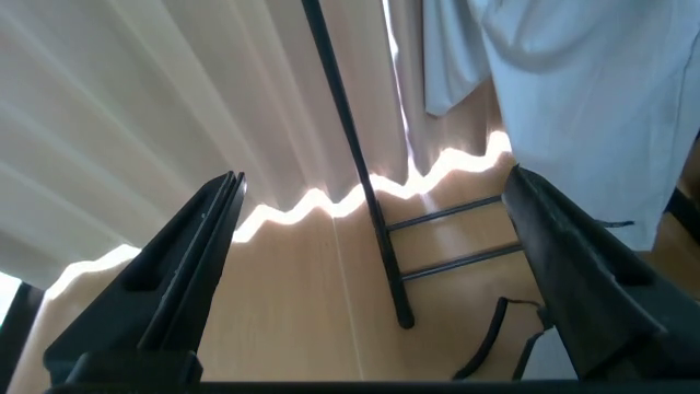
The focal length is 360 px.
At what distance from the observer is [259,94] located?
720 mm

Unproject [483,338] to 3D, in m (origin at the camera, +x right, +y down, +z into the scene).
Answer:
(0.306, 0.322, 0.803)

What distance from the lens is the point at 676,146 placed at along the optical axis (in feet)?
1.40

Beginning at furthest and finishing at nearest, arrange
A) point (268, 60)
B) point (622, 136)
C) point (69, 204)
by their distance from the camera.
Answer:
point (69, 204) → point (268, 60) → point (622, 136)

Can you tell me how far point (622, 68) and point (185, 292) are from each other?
516 millimetres

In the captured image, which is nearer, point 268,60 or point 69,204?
point 268,60

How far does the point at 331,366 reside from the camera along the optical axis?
2.757 feet

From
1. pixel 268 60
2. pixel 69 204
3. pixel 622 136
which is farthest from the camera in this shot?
pixel 69 204

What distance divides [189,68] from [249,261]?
1.896 ft

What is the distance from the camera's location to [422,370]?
2.601ft

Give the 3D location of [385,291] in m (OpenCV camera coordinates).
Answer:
(0.092, 0.241, 0.904)

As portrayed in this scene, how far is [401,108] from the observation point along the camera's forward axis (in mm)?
856

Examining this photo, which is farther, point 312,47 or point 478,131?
point 478,131

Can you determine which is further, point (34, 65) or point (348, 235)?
point (348, 235)

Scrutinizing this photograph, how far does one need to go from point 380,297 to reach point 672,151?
2.106ft

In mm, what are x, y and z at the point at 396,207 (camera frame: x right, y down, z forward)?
(136, 30, 1027)

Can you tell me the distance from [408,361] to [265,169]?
1.881ft

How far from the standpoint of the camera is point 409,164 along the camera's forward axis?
3.486ft

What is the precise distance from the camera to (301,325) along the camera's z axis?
906 millimetres

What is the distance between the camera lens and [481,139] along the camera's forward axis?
101.3 centimetres

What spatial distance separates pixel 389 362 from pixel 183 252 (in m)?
0.82

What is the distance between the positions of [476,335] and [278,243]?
0.58m

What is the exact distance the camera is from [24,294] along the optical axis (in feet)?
3.64
